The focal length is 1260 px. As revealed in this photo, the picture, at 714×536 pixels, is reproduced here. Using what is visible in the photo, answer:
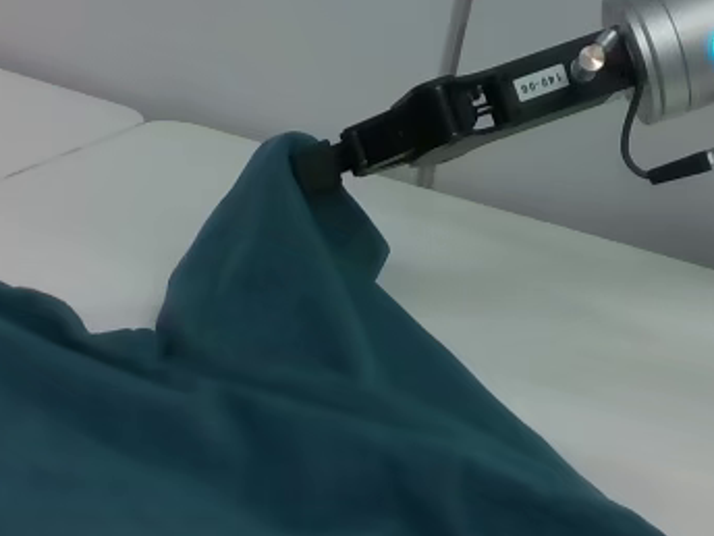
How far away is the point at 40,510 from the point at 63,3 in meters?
0.53

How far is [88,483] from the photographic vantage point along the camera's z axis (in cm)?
41.5

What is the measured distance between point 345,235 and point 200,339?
92mm

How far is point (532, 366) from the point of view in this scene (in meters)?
0.58

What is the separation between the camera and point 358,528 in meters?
0.42

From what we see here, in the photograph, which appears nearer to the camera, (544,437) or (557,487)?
(557,487)

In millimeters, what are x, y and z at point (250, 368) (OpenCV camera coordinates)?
(-42, 40, 501)

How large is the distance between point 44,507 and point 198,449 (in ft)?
0.19

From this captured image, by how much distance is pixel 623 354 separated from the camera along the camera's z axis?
0.61m

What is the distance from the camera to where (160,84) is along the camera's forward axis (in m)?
0.85

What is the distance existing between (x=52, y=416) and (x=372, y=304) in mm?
150

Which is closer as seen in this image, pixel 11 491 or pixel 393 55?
pixel 11 491

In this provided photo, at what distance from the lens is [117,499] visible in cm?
41.1

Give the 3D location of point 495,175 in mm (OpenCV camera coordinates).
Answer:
(87, -59, 798)

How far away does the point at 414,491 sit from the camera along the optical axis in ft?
1.40

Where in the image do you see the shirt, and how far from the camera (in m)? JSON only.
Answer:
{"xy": [104, 480], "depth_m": 0.418}

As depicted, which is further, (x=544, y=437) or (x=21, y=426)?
(x=544, y=437)

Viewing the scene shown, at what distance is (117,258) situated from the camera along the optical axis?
1.988 feet
